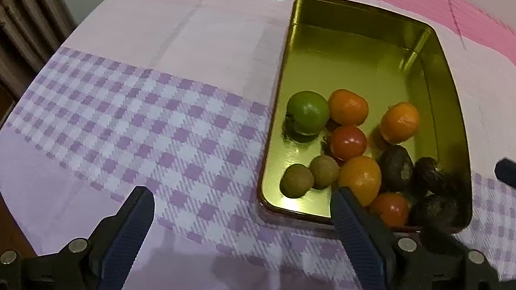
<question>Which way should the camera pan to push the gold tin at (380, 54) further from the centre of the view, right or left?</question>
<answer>left</answer>
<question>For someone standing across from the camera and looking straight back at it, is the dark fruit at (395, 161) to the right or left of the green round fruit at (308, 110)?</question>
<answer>left</answer>
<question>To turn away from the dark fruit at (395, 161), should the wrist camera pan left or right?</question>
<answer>left</answer>
